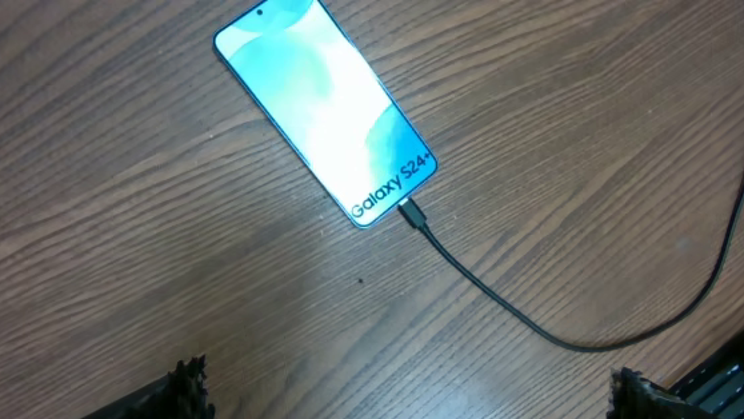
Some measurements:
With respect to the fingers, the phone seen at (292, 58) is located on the left.
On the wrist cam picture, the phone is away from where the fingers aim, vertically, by five centimetres up.
